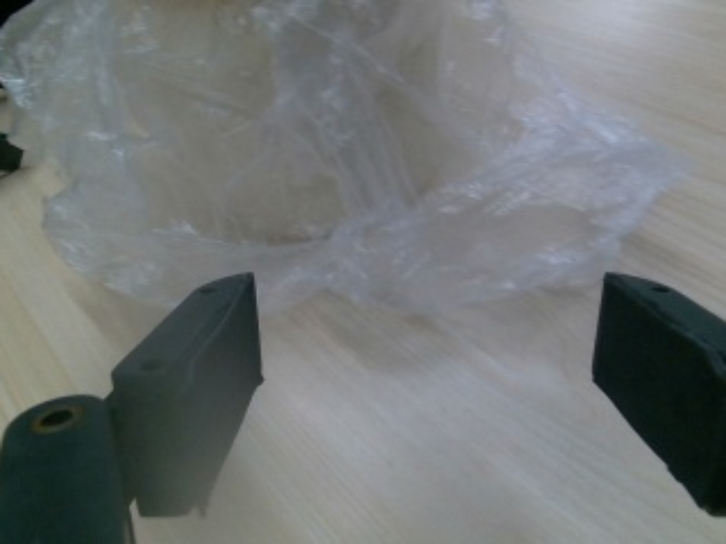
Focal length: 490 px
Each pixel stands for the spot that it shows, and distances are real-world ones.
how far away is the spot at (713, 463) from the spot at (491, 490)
10.6 cm
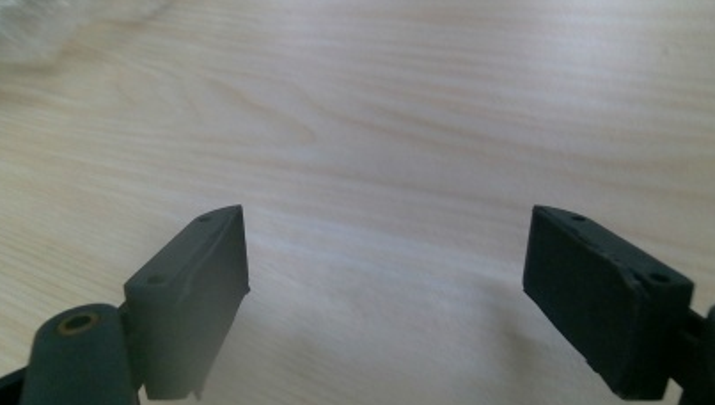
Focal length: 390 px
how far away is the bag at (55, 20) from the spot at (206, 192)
17.4 cm
